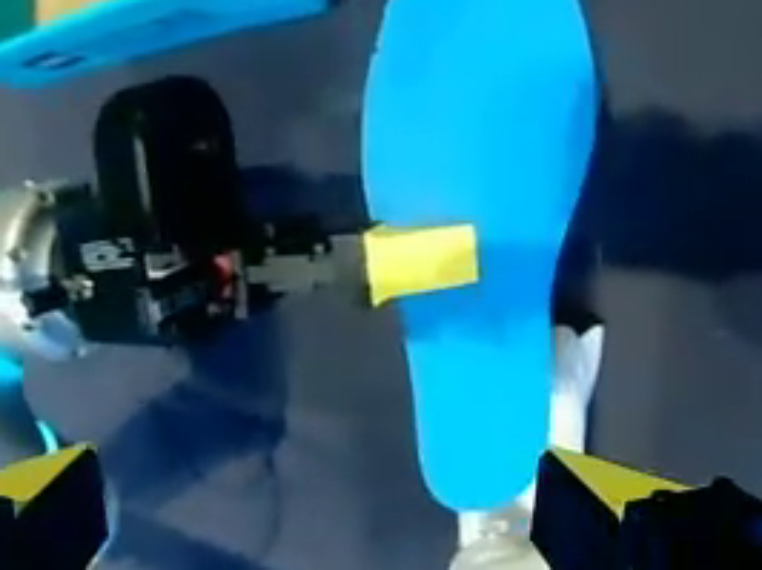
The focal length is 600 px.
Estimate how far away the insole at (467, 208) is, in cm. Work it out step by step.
Physical size ≈ 7.5 cm
Edge pixels: (366, 193), (564, 224)
Size in pixels = √((564 - 366)² + (224 - 193)²) = 200 px
Depth = focal length · physical size / size in pixels = 600 · 7.5 / 200 = 22.5 cm
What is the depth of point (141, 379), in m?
0.613
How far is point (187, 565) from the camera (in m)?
0.629
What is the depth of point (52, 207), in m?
0.275
